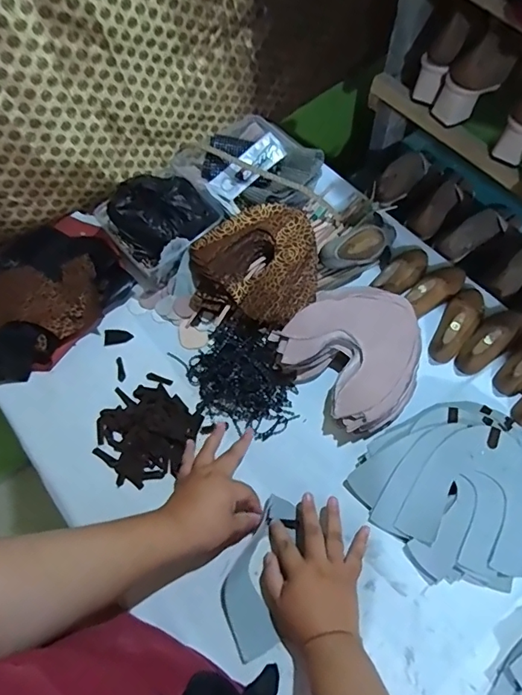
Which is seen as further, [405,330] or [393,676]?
[405,330]

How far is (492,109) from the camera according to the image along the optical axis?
80.5cm

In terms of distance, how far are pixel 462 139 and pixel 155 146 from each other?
0.52 metres

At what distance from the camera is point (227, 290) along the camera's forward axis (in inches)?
26.96

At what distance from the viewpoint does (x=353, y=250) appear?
68.6 centimetres

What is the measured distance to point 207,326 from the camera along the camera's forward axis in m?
0.72

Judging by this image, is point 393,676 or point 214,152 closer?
point 393,676

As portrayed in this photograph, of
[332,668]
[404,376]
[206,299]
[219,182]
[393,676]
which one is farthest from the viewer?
[219,182]

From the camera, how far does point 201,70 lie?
0.78 meters

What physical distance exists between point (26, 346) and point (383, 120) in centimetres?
80.3

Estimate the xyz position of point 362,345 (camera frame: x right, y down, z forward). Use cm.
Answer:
(14.0, -0.2, 64.2)

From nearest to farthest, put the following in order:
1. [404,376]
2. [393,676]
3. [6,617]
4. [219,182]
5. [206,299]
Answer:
[6,617], [393,676], [404,376], [206,299], [219,182]

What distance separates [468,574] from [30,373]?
652 millimetres

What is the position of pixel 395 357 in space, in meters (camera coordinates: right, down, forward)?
(0.182, 0.014, 0.632)

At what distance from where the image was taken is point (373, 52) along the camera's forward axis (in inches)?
41.51

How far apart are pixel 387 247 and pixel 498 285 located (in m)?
0.21

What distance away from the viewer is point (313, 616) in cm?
50.1

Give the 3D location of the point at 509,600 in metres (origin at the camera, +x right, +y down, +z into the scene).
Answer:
(0.294, 0.299, 0.550)

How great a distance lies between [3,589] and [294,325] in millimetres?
441

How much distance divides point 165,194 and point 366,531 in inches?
22.28

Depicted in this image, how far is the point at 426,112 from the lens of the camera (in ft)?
2.54

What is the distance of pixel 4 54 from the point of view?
1.927 ft

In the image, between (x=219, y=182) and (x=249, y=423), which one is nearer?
(x=249, y=423)
